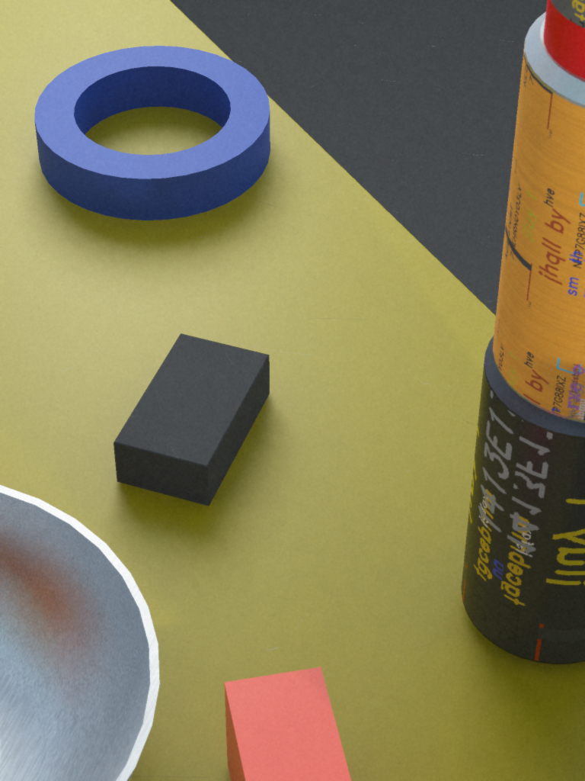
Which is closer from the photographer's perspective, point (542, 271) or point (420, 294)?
point (542, 271)

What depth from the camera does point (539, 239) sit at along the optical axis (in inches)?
20.60

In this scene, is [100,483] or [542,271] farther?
[100,483]

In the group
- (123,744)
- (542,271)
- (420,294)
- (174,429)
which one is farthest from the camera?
(420,294)

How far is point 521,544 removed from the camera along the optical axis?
0.61 m

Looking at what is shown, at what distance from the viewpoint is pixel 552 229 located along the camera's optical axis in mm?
517

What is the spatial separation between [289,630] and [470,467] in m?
0.11

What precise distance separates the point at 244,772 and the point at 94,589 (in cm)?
10.2

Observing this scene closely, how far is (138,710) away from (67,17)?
19.60 inches

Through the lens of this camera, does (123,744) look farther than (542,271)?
Yes

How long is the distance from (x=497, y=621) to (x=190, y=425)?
0.15 m

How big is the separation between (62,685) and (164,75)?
0.38 m

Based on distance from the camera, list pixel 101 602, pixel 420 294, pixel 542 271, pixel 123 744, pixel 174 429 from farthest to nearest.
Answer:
pixel 420 294 > pixel 174 429 > pixel 101 602 > pixel 123 744 > pixel 542 271

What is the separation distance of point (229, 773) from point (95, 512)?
13.5 centimetres

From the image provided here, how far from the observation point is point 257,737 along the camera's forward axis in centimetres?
56.8

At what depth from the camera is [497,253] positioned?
86.95 inches

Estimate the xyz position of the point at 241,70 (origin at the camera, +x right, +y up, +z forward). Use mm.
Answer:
(-25, 159, 889)

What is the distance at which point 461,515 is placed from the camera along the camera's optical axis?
0.70 metres

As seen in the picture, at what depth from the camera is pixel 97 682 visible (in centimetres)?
61.6

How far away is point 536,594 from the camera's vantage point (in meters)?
0.62

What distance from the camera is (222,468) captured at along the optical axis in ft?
2.33

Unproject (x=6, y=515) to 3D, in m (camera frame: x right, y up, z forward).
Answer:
(-0.104, -0.045, 0.647)

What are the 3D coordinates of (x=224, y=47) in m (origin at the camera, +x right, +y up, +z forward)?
(-0.098, 0.490, 2.553)
